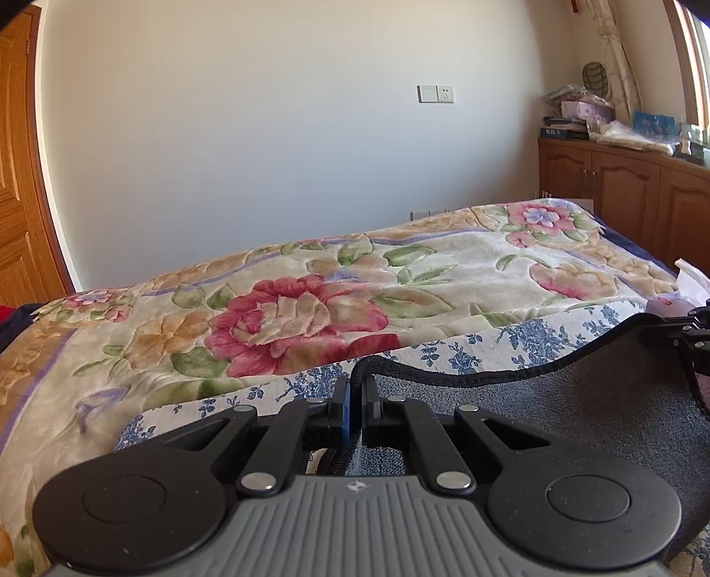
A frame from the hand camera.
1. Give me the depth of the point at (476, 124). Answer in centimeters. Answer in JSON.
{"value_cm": 135.1}
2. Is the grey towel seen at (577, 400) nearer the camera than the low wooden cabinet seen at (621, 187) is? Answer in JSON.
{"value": true}
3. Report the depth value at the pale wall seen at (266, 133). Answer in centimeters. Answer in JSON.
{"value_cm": 123.3}
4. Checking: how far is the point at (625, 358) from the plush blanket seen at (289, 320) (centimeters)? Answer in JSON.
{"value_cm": 42.1}
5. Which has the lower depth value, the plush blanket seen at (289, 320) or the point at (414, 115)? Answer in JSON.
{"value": "plush blanket seen at (289, 320)"}
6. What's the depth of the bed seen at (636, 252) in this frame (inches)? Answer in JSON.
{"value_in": 21.5}
